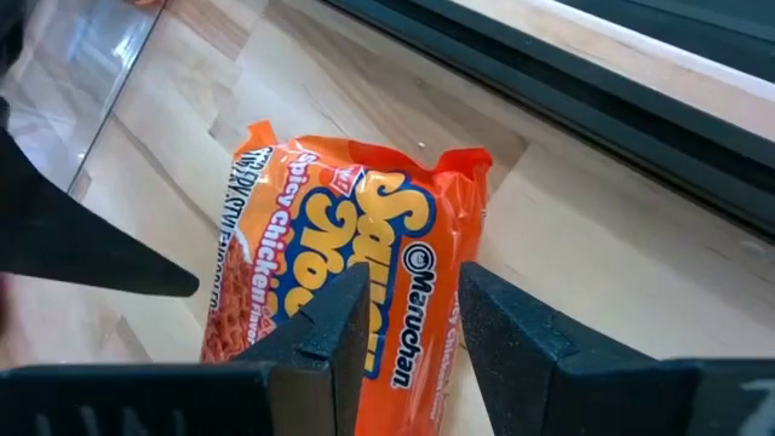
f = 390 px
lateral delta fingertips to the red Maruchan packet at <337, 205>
1.1 in to the left.
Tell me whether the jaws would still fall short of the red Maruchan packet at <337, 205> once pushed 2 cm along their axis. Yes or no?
Yes.
